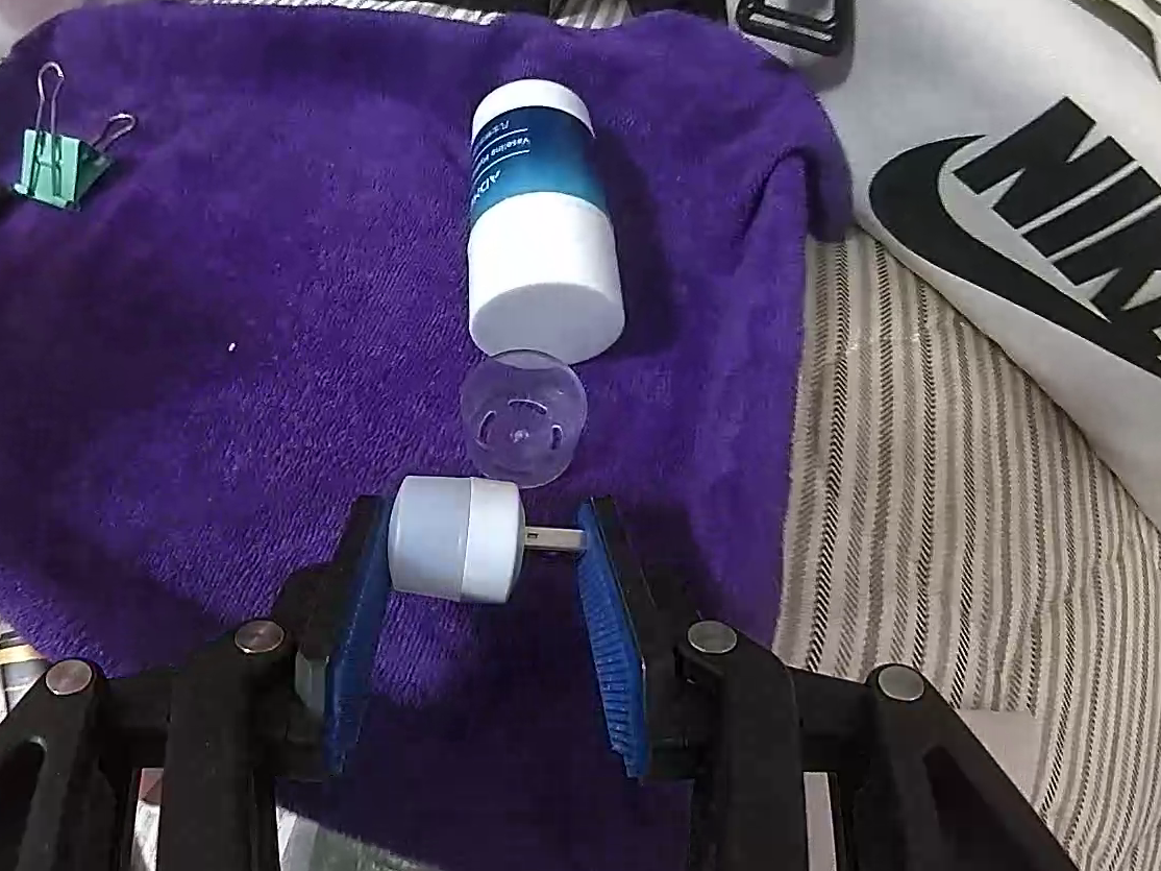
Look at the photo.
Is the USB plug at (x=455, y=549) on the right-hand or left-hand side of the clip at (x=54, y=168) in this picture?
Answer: right
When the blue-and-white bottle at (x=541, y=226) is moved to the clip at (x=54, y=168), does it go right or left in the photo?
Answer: left
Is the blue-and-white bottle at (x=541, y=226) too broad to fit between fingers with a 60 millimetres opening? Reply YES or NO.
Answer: NO
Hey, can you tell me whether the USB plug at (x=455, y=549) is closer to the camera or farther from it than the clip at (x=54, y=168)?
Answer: closer
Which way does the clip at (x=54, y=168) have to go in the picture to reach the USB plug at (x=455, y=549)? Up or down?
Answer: down
